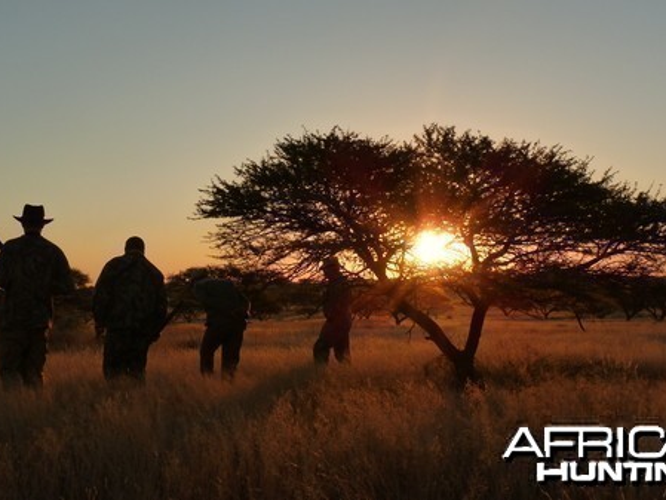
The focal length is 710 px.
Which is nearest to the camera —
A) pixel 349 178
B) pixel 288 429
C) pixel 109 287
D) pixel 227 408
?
pixel 288 429

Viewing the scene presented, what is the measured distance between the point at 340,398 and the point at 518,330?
27086mm

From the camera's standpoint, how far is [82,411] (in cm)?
694

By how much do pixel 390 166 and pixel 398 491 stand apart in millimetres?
7169

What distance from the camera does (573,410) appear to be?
6678 millimetres

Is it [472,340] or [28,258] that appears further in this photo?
[472,340]

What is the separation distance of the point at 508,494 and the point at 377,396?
10.7 feet

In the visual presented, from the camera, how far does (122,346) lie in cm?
916

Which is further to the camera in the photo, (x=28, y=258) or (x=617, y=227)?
(x=617, y=227)

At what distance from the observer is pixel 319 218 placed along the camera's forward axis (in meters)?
11.2

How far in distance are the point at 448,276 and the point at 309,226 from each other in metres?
2.31

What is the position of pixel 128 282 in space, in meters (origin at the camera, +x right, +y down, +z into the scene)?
(-2.62, 0.42, 9.11)

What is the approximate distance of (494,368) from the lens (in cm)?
1230

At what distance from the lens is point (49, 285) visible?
28.4 ft

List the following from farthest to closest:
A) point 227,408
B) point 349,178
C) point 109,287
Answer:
point 349,178 → point 109,287 → point 227,408

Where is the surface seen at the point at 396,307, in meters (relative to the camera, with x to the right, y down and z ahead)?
(1.02, 0.93, 11.45)

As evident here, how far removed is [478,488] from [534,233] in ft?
23.1

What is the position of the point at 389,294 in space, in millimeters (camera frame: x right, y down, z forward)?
(896, 707, 11329)

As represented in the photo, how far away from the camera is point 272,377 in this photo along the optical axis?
33.9ft

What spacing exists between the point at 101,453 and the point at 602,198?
8796 millimetres

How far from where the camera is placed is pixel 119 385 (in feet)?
28.6

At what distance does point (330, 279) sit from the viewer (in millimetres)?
11500

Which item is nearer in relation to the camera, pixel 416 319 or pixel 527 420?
pixel 527 420
